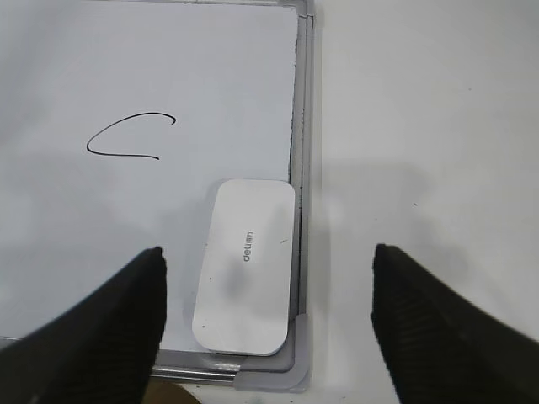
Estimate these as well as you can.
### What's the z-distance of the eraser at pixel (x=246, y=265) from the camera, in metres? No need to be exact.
0.28 m

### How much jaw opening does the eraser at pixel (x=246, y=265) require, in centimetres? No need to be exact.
6 cm

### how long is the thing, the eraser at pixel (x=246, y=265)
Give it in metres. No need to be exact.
0.13 m

